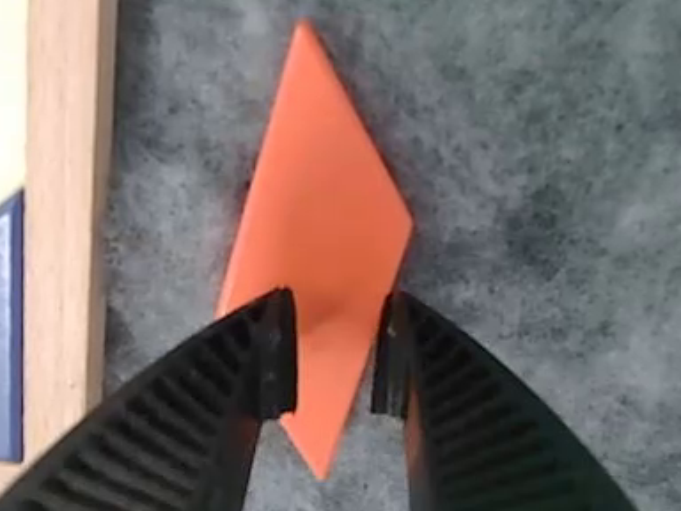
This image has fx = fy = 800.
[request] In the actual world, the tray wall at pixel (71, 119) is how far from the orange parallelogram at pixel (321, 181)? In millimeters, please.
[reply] 39 mm
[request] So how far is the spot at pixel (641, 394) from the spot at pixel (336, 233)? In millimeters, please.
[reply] 63 mm
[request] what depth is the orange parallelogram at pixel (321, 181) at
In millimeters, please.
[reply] 124 mm
